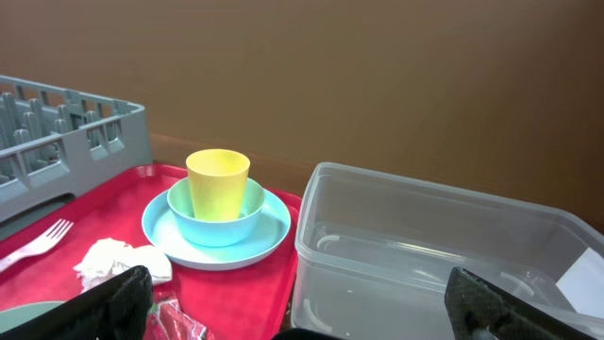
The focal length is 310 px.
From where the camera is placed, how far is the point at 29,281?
29.2 cm

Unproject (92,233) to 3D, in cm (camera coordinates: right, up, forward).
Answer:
(-24.6, -7.7, 36.2)

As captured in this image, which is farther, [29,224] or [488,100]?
[488,100]

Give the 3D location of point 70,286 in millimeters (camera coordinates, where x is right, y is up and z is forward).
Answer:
(-221, -113, 292)

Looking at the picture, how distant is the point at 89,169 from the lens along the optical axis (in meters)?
0.41

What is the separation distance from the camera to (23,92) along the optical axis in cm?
55.1

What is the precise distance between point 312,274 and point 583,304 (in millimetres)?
303

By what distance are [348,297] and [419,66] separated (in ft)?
1.40

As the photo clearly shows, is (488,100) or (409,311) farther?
(488,100)

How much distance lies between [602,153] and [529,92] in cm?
17.4

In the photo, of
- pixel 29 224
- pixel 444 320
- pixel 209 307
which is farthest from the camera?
pixel 29 224

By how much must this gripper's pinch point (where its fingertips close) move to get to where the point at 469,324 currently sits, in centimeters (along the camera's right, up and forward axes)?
(4.7, -0.8, -1.2)

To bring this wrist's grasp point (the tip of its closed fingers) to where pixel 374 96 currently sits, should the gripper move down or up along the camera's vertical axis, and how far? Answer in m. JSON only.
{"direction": "up", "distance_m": 0.167}

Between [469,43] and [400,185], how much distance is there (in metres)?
0.29

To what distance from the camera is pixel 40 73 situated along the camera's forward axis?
66.7 centimetres

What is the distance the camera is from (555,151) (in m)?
0.54

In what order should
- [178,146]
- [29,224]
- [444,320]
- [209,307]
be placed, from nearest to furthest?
1. [444,320]
2. [209,307]
3. [29,224]
4. [178,146]

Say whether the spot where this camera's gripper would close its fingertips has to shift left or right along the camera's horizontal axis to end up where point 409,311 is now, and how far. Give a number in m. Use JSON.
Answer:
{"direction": "right", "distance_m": 0.088}

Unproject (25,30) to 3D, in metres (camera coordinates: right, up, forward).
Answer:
(-0.568, 0.288, 0.632)

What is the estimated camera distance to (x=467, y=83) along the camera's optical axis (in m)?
0.52

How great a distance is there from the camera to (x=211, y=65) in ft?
1.94

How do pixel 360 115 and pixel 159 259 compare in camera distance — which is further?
pixel 360 115

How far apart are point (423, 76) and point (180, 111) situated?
1.576 feet

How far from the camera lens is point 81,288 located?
0.29 metres

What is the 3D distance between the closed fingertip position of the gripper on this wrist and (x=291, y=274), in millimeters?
258

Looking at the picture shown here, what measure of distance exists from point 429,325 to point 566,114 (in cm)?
48.8

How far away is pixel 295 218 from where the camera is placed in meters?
0.44
